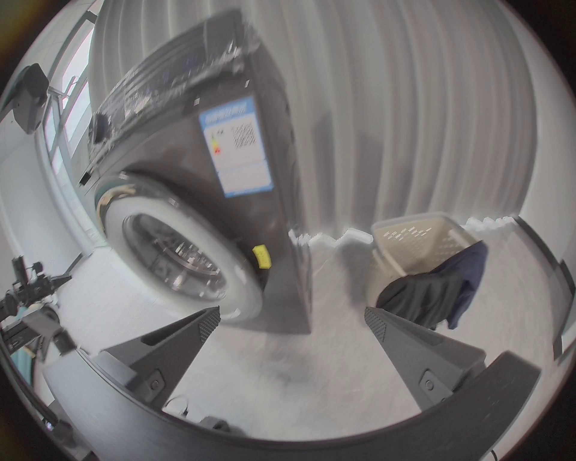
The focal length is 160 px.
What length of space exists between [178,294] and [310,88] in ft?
3.00

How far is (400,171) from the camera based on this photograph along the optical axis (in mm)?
672

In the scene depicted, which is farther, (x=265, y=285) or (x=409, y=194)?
(x=409, y=194)

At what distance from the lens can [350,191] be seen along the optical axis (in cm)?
81.6

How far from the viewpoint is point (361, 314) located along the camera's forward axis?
576mm

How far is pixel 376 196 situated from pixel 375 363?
0.74 metres

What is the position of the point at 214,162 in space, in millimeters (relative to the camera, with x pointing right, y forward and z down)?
(-91, 173, -84)

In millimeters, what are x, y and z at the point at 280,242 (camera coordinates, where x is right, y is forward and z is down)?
(-13, 245, 19)

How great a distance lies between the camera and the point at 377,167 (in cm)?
65.2

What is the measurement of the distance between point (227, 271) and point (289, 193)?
170mm

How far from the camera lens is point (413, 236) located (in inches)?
20.86

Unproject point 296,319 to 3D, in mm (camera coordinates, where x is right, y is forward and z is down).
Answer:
(23, 440, 273)

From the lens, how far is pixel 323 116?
0.55 m

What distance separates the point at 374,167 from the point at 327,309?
687mm

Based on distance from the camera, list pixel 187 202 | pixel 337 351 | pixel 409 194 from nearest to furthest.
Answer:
pixel 187 202 → pixel 337 351 → pixel 409 194

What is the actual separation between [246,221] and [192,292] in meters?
0.37

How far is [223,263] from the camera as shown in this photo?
0.788 ft

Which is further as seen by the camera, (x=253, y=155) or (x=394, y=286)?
(x=394, y=286)

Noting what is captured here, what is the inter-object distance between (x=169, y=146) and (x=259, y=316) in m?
0.49

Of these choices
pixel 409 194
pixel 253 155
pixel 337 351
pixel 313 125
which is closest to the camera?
pixel 253 155

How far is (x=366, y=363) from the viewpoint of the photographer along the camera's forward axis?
41.7 centimetres

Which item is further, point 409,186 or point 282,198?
point 409,186

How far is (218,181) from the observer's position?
18.9 cm
